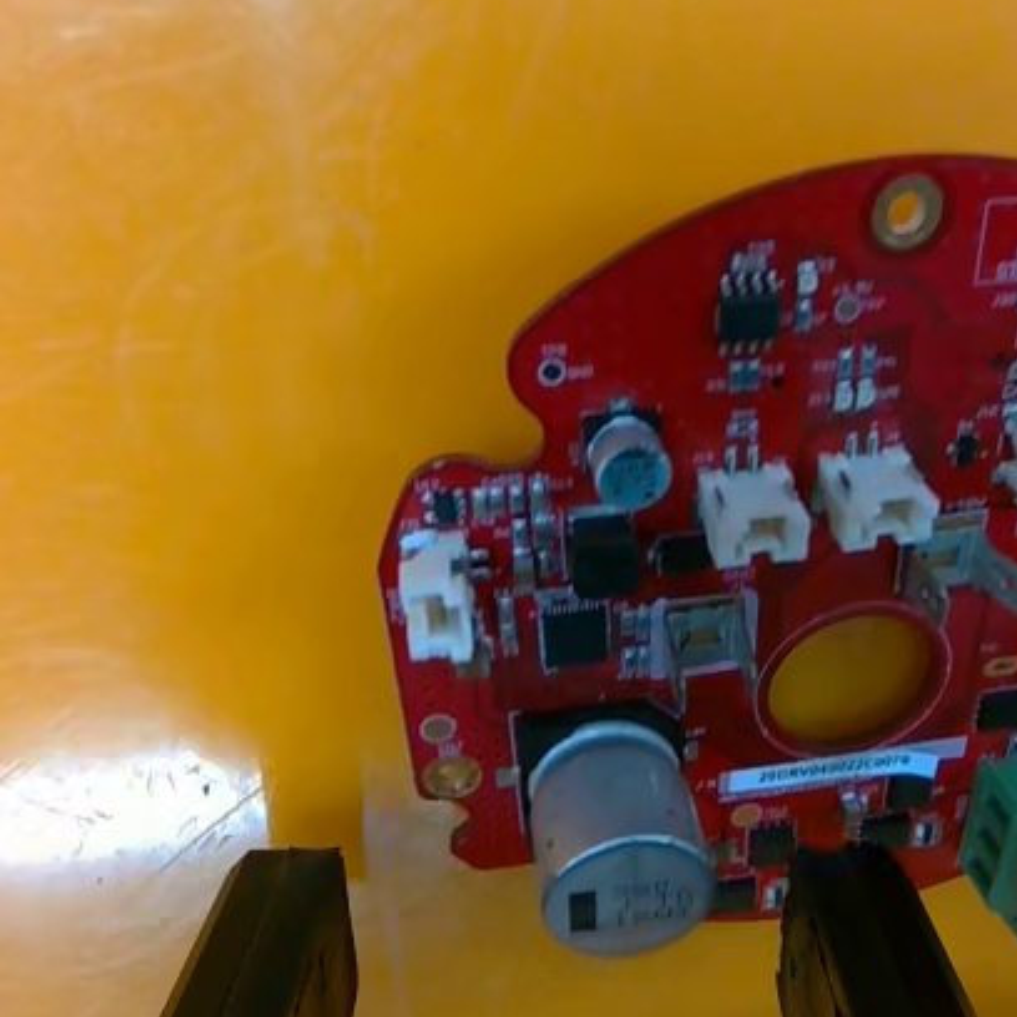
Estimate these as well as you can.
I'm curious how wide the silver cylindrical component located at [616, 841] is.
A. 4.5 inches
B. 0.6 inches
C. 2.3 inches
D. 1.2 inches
B.
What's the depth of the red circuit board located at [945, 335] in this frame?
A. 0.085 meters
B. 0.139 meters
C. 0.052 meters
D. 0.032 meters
A.
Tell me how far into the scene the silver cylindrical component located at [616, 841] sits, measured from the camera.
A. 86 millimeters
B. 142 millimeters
A.
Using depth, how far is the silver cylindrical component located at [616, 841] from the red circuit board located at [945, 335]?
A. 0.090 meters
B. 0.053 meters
B.
